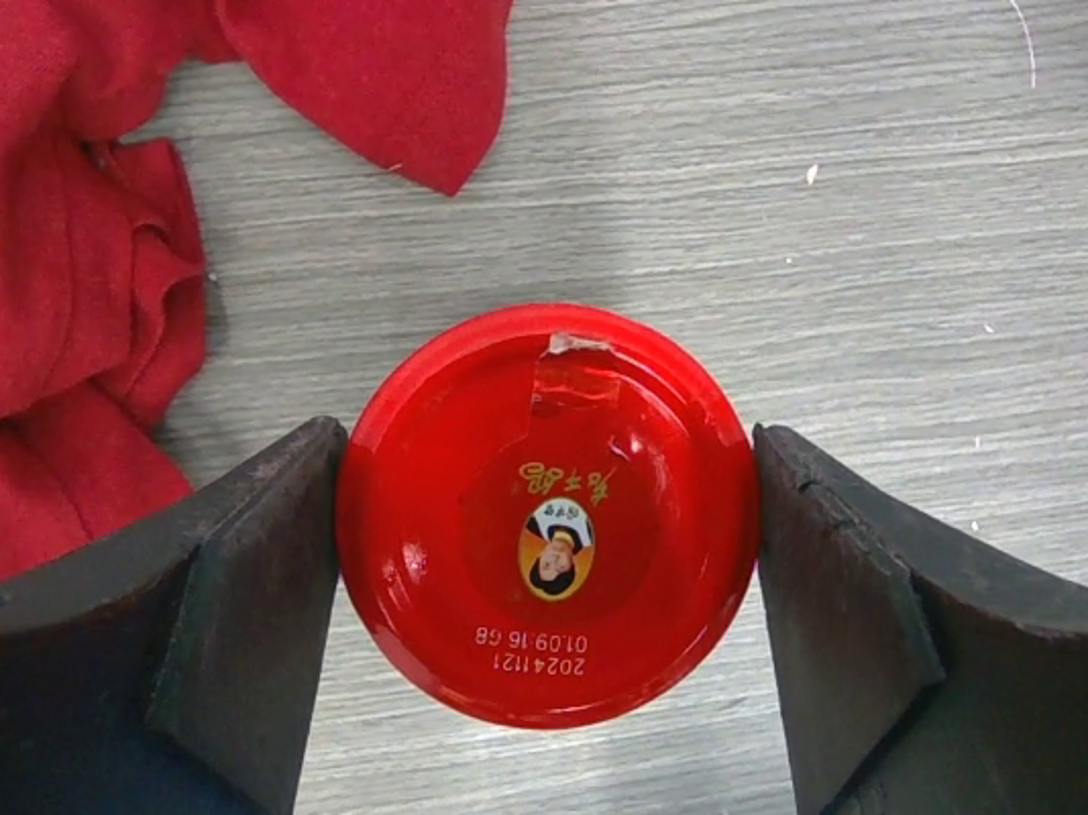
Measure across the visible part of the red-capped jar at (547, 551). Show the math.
Real size: about 6.6 cm
Edges: (547, 304), (547, 726)
Size in pixels = 726 - 304 = 422 px
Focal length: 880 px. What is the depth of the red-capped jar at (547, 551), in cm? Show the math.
Distance = focal length * real size / size in pixels = 880 * 6.6 / 422 = 13.8 cm
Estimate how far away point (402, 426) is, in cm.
13.2
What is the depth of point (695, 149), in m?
0.272
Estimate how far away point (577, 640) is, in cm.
13.6
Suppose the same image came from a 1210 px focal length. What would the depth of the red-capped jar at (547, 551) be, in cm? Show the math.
Distance = focal length * real size / size in pixels = 1210 * 6.6 / 422 = 18.9 cm
